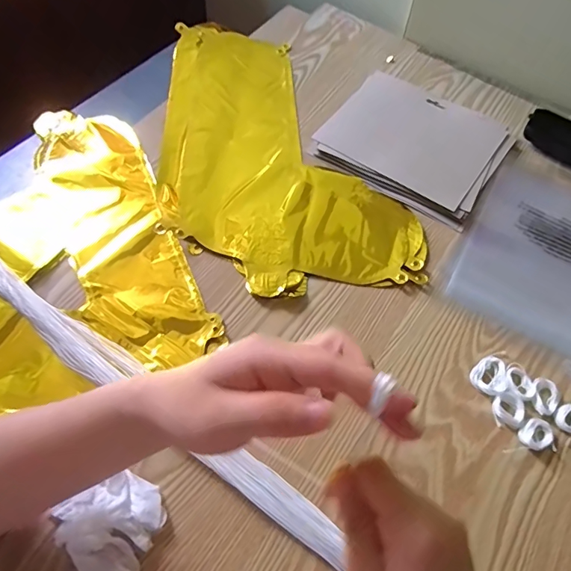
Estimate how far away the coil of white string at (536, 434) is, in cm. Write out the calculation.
Edge pixels: (517, 434), (553, 434)
True span ≈ 3.1 cm
Span in pixels = 553 - 517 = 36 px
Focal length ≈ 450 px
Distance from the camera = focal length · true span / span in pixels = 450 · 3.1 / 36 = 38.8 cm
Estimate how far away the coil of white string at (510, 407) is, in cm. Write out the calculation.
Edge pixels: (511, 391), (511, 428)
True span ≈ 3.2 cm
Span in pixels = 428 - 391 = 37 px
Distance from the camera = focal length · true span / span in pixels = 450 · 3.2 / 37 = 38.9 cm
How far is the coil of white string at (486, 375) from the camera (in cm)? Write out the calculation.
Edge pixels: (491, 355), (491, 396)
True span ≈ 3.7 cm
Span in pixels = 396 - 355 = 41 px
Distance from the camera = focal length · true span / span in pixels = 450 · 3.7 / 41 = 40.6 cm
